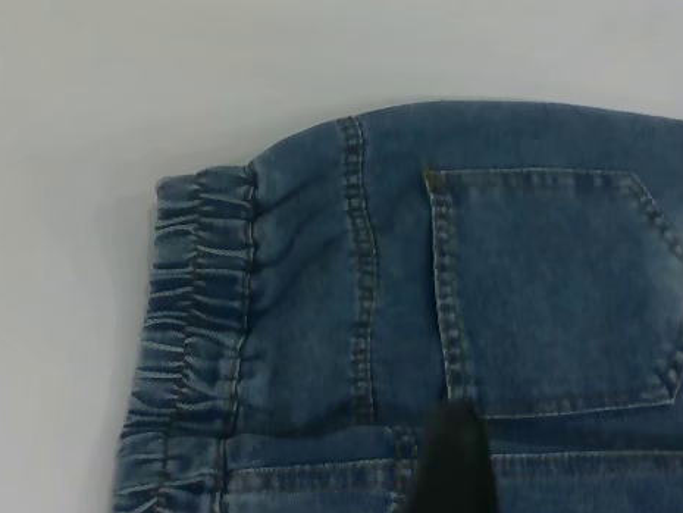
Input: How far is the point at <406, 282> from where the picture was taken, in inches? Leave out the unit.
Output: 15.7
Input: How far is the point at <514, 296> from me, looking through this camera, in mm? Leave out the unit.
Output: 411
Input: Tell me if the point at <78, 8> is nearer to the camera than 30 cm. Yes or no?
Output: No.
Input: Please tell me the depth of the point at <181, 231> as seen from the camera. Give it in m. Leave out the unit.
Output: 0.370
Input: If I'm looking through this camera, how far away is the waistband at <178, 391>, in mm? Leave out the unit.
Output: 355
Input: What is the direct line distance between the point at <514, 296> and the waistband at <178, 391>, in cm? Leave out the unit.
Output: 15.8
